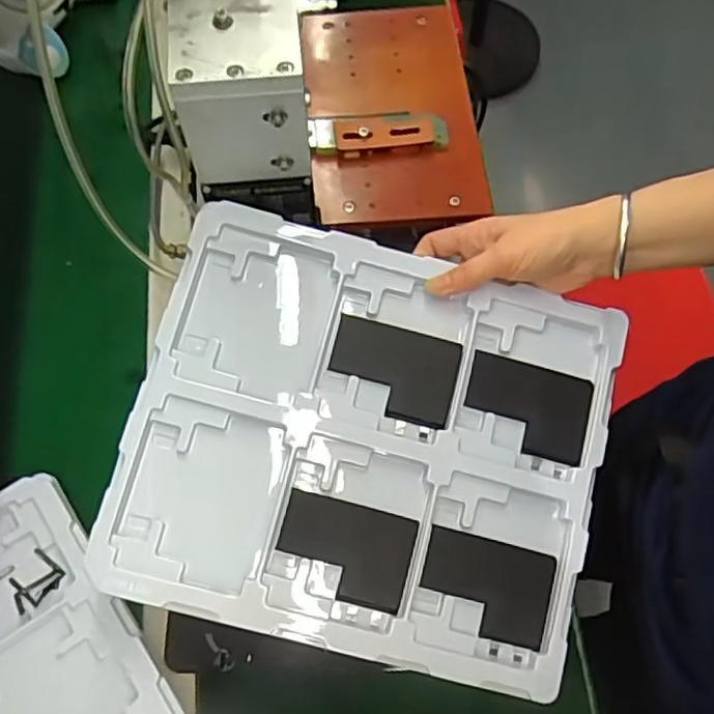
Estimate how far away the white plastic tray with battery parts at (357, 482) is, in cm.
45.1
